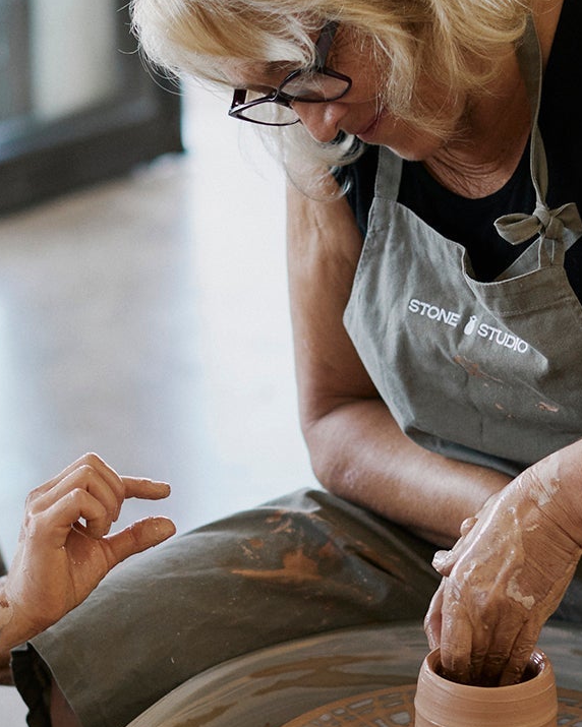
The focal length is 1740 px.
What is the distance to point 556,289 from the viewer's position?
156 centimetres

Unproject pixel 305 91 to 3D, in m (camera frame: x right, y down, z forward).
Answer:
(0.01, -0.23, 1.50)

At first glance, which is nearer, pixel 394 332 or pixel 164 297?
pixel 394 332

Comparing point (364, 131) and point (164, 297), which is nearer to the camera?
point (364, 131)

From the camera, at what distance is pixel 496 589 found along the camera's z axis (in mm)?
1381

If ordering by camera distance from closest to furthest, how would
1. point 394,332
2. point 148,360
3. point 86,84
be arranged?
point 394,332
point 148,360
point 86,84

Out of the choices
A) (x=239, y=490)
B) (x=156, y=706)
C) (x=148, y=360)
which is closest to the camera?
(x=156, y=706)

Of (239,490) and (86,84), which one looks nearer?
(239,490)

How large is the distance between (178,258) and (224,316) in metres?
0.48

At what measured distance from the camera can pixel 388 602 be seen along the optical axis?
1.71m

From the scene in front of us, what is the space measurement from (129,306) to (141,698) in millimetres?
2999

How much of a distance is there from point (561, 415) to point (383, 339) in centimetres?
21

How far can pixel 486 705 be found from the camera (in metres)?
1.35

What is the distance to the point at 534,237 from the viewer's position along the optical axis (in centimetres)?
157

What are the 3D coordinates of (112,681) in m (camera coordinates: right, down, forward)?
(-0.16, 0.28, 1.53)

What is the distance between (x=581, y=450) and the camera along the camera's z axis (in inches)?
55.0

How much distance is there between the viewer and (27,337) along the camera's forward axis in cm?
428

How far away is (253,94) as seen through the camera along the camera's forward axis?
5.11 feet

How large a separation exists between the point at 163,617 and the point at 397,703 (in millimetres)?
226

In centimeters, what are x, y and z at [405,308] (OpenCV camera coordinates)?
(11, -5, 169)

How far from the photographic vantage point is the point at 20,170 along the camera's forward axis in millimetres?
5260

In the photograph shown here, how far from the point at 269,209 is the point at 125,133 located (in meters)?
0.60

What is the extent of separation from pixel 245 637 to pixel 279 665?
67 mm
